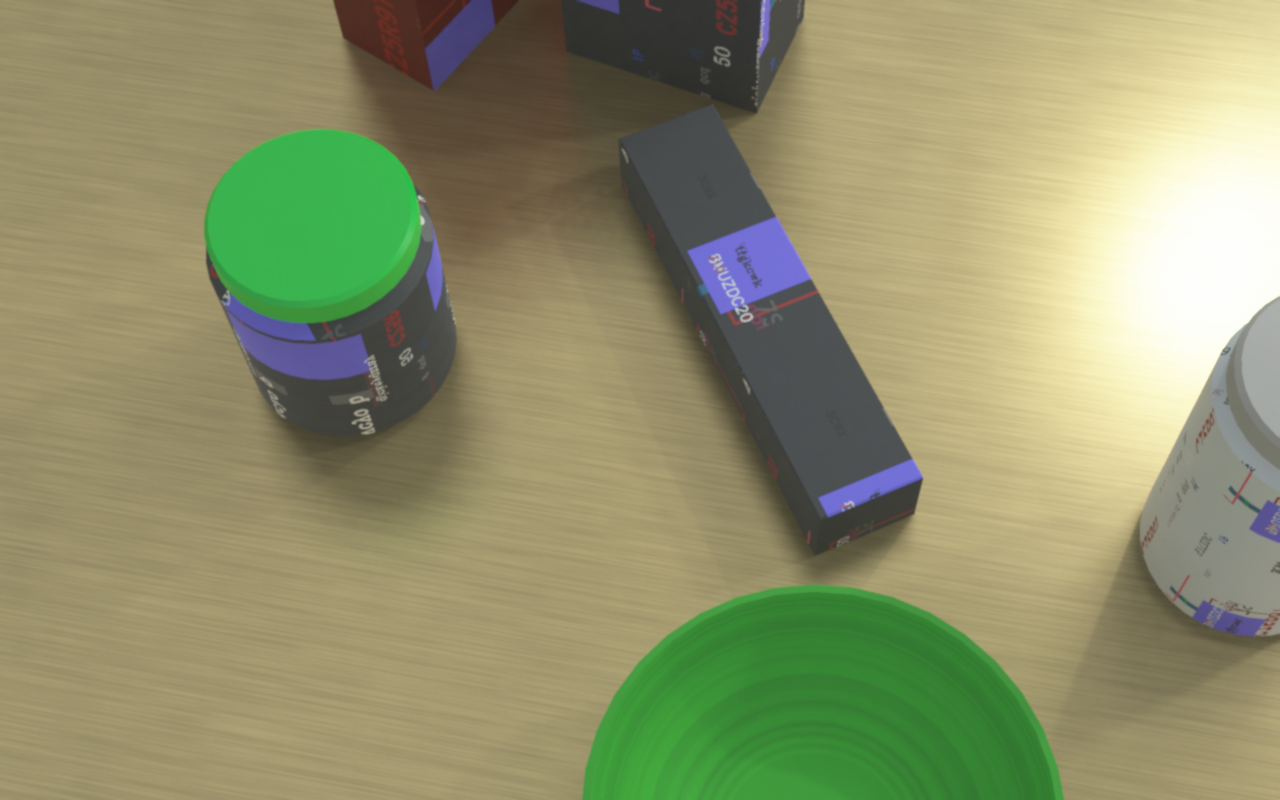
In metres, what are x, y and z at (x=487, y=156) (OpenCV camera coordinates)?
(-0.070, -0.111, 0.851)

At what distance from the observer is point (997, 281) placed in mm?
813

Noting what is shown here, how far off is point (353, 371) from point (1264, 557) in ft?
1.147

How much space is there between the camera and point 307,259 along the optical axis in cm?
70.1

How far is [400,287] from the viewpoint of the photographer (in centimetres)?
71.4

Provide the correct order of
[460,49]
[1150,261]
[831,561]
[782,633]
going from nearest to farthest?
1. [782,633]
2. [831,561]
3. [1150,261]
4. [460,49]

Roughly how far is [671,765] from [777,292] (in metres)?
0.200

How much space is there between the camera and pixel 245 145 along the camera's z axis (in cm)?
85.8

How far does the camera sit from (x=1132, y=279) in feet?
2.661

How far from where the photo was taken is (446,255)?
0.827 metres

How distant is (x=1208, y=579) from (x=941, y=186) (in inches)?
8.93

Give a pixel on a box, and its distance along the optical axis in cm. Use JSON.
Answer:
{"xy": [768, 331], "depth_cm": 76.2}

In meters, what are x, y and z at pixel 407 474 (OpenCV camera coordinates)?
(-0.097, 0.031, 0.777)

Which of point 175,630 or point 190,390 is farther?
point 190,390

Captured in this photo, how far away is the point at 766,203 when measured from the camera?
0.792 m

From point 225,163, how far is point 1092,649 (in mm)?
440

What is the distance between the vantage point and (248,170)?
721mm

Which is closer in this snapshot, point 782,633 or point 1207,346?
point 782,633
